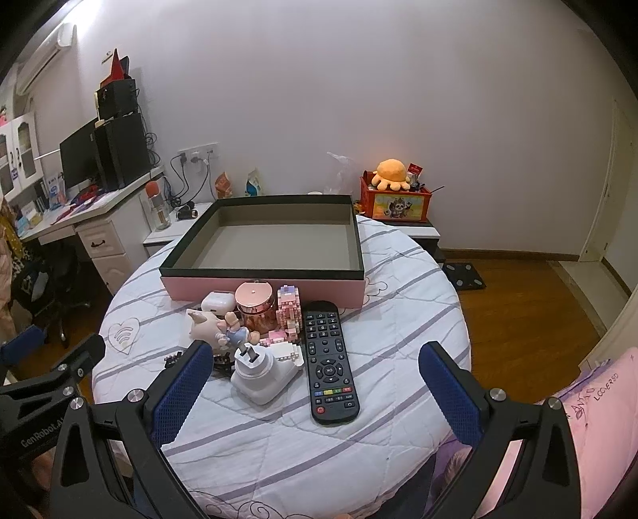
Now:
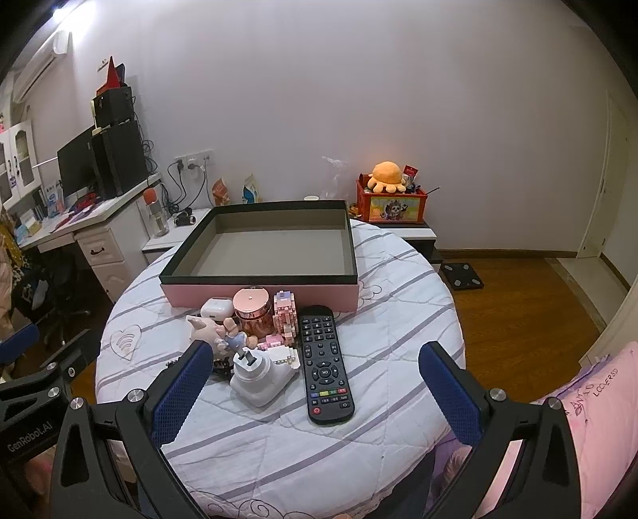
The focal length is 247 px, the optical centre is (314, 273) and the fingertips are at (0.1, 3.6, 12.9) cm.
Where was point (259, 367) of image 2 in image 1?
[261, 364]
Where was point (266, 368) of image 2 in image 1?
[269, 365]
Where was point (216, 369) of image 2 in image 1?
[217, 364]
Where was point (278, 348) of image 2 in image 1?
[281, 344]
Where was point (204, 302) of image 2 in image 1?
[205, 295]
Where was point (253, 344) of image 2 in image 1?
[256, 340]
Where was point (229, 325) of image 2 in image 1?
[230, 320]
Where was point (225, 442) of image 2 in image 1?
[226, 441]
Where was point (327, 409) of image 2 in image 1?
[331, 408]
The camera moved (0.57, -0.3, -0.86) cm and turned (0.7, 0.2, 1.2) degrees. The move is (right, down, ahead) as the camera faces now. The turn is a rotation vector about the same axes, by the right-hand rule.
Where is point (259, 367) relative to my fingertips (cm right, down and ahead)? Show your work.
Same point in image 1: (261, 364)
Lens distortion: small
Without the rotation = (261, 364) rotated by (-0.7, -0.2, -1.2) degrees = (262, 369)
Shift in x = 262 − 259 = 3 px, too small to triangulate
Depth ≈ 21.2 cm
Right of the camera ≈ -5.1 cm
Down from the camera ≈ 8.6 cm
From the fingertips = (right, down, depth) − fingertips = (-5.1, 8.6, 21.2) − (0.1, 3.6, 12.9) = (-5.2, 5.0, 8.3) cm
Would the fingertips close on that exact spot? no
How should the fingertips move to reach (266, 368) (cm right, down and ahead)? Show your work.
Same point in image 1: (269, 365)
Lens distortion: small
Without the rotation = (269, 365) rotated by (-0.7, -0.2, -1.2) degrees = (270, 369)
Shift in x = 270 − 266 = 4 px, too small to triangulate
Depth ≈ 22.0 cm
Right of the camera ≈ -4.5 cm
Down from the camera ≈ 9.0 cm
From the fingertips = (right, down, depth) − fingertips = (-4.5, 9.0, 22.0) − (0.1, 3.6, 12.9) = (-4.6, 5.4, 9.1) cm
Would the fingertips close on that exact spot? no
